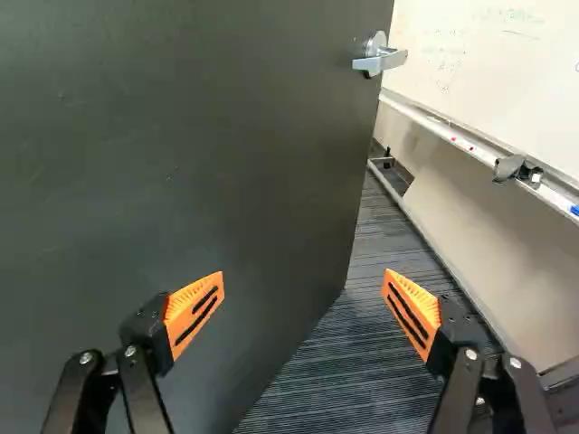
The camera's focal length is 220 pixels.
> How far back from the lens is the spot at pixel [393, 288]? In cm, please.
16.6 cm.
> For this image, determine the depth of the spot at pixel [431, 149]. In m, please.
1.552 m.
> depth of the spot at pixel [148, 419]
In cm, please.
7.6 cm.
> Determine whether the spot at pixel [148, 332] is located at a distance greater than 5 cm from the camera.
Yes.
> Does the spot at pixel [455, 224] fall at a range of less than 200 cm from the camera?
Yes.
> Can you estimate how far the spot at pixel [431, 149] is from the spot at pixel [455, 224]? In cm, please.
68.3 cm.
